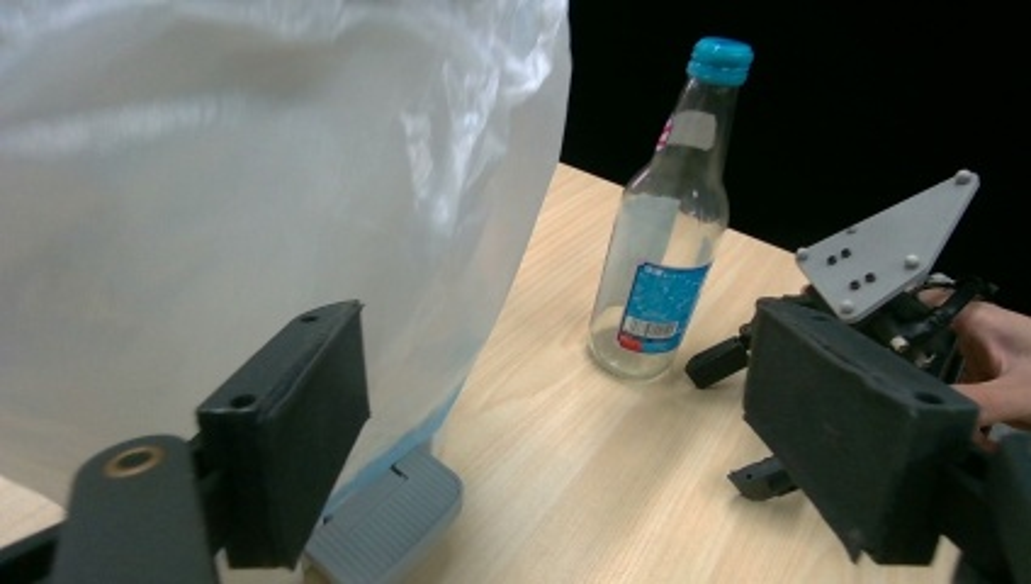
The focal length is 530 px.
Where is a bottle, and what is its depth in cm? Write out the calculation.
Position in the image: (674, 212)
Opposite edges: (612, 371), (739, 41)
Apparent size = sqrt((739 - 612)^2 + (371 - 41)^2) = 354 px
Real size: about 20.5 cm
Depth = focal length * real size / apparent size = 530 * 20.5 / 354 = 30.7 cm
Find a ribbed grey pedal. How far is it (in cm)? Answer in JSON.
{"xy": [380, 529], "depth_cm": 22.9}
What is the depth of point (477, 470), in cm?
29.4
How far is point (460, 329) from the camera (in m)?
0.20
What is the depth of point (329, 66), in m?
0.11
